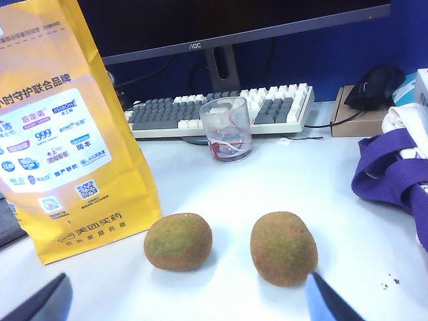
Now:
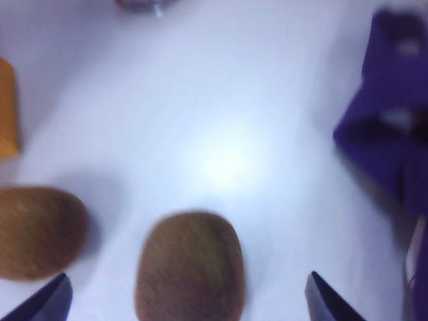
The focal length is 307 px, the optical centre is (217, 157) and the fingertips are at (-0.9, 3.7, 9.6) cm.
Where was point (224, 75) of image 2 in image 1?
[278, 172]
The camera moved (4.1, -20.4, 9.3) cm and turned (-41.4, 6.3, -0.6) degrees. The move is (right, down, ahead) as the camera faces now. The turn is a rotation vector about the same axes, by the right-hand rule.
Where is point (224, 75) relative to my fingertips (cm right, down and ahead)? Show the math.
In image 1: (278, 172)
Lens distortion: small
Corrected for the turn = (278, 172) rotated by (41.4, -6.3, 0.6) degrees = (255, -85)
Shift in y = -85 − 75 = -160 px
Pixels from centre = -85 − 157 = -242 px
Depth = (focal length × move down − pixels from centre × move ahead) ÷ shift = (307 × (-20.4) − (-242) × 9.3) ÷ (-160) = (-6262.8 − (-2250.6)) ÷ (-160) = -4012.2 ÷ (-160) = 25.1 cm
Right of the camera = (x − centre x) × depth ÷ focal length = (224 − 217) × 25.1 ÷ 307 = 0.6 cm
Down from the camera = (y − centre y) × depth ÷ focal length = (75 − 157) × 25.1 ÷ 307 = -6.7 cm
Offset = (right, down, depth) − fingertips = (0.6, -6.7, 25.1) − (-0.9, 3.7, 9.6) = (1.5, -10.4, 15.5) cm
Between the fingers? no
